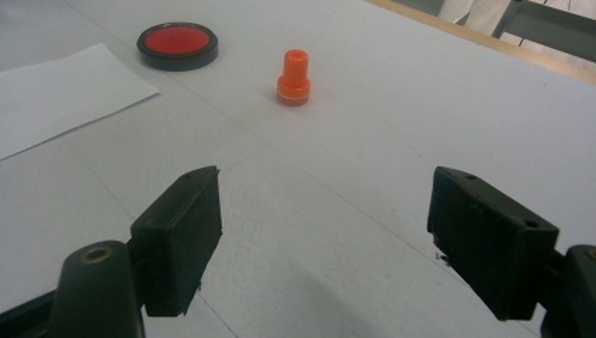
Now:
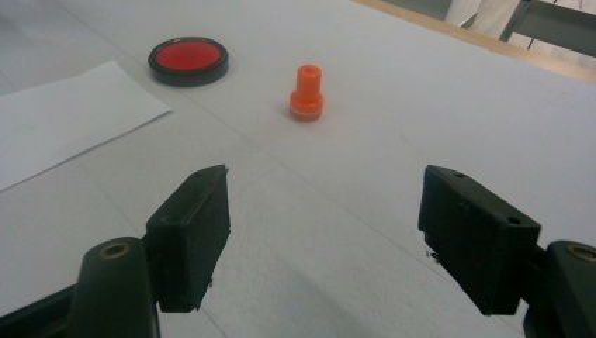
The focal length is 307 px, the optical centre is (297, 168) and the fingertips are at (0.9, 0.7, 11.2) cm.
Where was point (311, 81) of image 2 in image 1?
[298, 65]
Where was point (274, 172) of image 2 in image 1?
[261, 153]
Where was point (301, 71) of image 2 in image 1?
[288, 55]
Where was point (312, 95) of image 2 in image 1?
[300, 79]
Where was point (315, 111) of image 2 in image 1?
[302, 96]
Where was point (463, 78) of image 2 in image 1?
[451, 69]
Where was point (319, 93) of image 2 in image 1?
[306, 78]
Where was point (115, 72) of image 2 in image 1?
[104, 55]
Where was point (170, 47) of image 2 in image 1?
[159, 31]
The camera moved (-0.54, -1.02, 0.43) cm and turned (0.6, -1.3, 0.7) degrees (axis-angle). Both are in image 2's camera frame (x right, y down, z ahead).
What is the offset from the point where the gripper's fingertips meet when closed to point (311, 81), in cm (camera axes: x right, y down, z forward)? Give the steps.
Same point in image 1: (298, 65)
Lens distortion: small
Corrected for the turn = (298, 65) rotated by (-0.6, 1.3, -0.7) degrees = (304, 68)
Shift in y = 68 - 81 = -13 px
Pixels from centre = 68 - 168 = -100 px
Depth = (focal length * move down - pixels from centre * move ahead) / shift = (307 * (-1.02) - (-100) * 0.43) / (-13) = (-313.14 - (-43)) / (-13) = -270.14 / (-13) = 20.8 cm
Right of the camera = (x - centre x) * depth / focal length = (311 - 297) * 20.8 / 307 = 0.9 cm
Down from the camera = (y - centre y) * depth / focal length = (81 - 168) * 20.8 / 307 = -5.9 cm
From the fingertips = (right, down, depth) - fingertips = (0.9, -5.9, 20.8) - (0.9, 0.7, 11.2) = (0.0, -6.6, 9.6) cm
If I closed now, would that point be between the fingertips? no
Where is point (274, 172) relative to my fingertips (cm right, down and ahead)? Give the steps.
Same point in image 1: (261, 153)
Lens distortion: small
Corrected for the turn = (261, 153) rotated by (-0.6, 1.3, -0.7) degrees = (268, 157)
Shift in y = 157 - 172 = -15 px
Pixels from centre = 157 - 168 = -11 px
Depth = (focal length * move down - pixels from centre * move ahead) / shift = (307 * (-1.02) - (-11) * 0.43) / (-15) = (-313.14 - (-4.73)) / (-15) = -308.41 / (-15) = 20.6 cm
Right of the camera = (x - centre x) * depth / focal length = (274 - 297) * 20.6 / 307 = -1.5 cm
Down from the camera = (y - centre y) * depth / focal length = (172 - 168) * 20.6 / 307 = 0.3 cm
From the fingertips = (right, down, depth) - fingertips = (-1.5, 0.3, 20.6) - (0.9, 0.7, 11.2) = (-2.4, -0.4, 9.4) cm
If I closed now, would that point be between the fingertips? no
